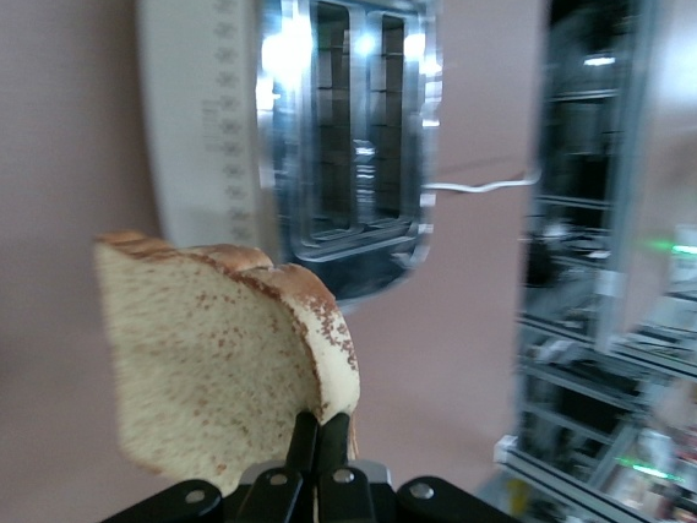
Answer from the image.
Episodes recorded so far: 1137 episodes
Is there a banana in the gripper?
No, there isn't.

How far does the camera sit from point x=135, y=483 (inches)?
17.2 in

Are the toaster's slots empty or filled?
They look empty.

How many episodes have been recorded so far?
1137 episodes

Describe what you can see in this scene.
A black gripper is holding a slice of bread near a toaster with a shiny metal top and a white cord. They are over a plain pinkish surface. Off to the right is a blurry metal frame with some green lights.

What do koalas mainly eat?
Koalas mainly eat eucalyptus leaves.

Please report the distance between the lens and point x=632, y=246. Give it in inches.
56.3 in

Seen from the camera, which is farther off, the bread near x=216, y=375 or the cream toaster near x=326, y=129?
the cream toaster

